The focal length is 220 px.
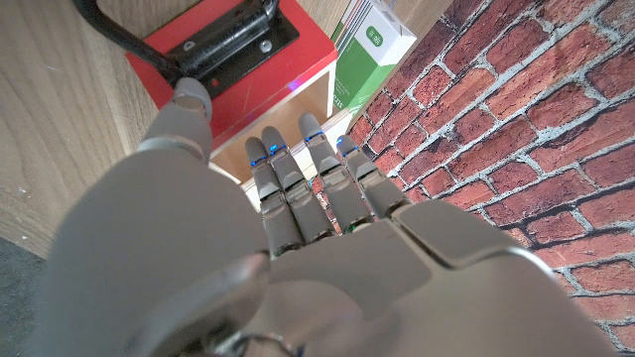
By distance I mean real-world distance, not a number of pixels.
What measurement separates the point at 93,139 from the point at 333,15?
272mm

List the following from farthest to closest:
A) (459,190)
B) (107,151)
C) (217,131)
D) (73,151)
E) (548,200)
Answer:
1. (459,190)
2. (548,200)
3. (107,151)
4. (73,151)
5. (217,131)

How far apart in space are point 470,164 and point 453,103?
155mm

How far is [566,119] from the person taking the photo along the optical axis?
0.438 m

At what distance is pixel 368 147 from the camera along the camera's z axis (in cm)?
77.4

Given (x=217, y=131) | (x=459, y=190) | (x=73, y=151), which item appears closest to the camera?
(x=217, y=131)

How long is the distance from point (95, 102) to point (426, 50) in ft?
2.110

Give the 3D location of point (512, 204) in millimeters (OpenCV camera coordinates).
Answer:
(503, 46, 553)

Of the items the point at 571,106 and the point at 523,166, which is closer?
the point at 571,106

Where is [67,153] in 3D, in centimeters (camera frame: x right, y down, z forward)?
(-20.1, -2.4, 18.1)

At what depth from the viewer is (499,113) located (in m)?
0.507

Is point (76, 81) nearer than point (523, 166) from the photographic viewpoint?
Yes

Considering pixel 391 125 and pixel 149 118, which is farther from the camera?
pixel 391 125

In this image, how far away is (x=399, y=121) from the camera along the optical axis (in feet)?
2.192

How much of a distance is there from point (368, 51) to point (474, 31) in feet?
1.252

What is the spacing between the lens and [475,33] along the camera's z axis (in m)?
0.481

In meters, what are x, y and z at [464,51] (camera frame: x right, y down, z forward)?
(0.350, -0.282, 0.505)

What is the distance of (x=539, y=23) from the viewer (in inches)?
16.35

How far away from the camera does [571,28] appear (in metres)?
0.392

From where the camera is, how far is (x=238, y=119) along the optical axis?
0.424 feet

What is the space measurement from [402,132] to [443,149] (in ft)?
0.398

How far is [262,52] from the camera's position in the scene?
0.420 ft

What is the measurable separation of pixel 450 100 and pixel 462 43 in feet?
0.384
